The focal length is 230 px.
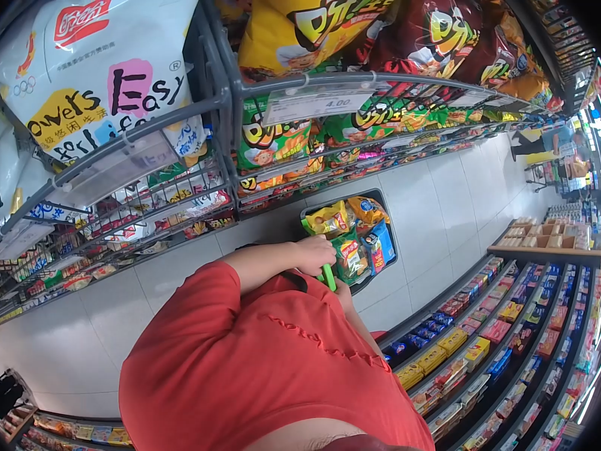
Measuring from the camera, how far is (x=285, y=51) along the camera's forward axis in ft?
0.488

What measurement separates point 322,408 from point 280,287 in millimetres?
272

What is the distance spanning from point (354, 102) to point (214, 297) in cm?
28.4

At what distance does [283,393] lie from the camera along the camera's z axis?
181mm

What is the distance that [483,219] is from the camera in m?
1.977

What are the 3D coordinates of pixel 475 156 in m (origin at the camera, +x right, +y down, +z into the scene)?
(1.919, -0.760, 1.908)

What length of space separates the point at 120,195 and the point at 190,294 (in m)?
0.392

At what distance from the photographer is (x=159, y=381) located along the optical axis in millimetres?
134

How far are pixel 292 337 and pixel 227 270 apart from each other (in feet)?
0.518

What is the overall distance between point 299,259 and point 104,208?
59.1cm

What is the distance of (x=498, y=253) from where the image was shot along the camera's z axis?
1.846 meters

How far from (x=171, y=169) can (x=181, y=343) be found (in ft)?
1.079

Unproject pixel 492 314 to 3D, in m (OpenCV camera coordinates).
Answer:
(1.466, 0.657, 1.198)

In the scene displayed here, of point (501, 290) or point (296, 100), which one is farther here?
point (501, 290)

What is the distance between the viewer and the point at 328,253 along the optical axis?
22.13 inches

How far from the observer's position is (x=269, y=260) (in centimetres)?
45.8

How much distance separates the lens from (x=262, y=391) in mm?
173

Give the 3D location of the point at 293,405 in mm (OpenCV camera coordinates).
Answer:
(-5, 172, 172)

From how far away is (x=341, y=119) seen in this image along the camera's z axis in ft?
1.383
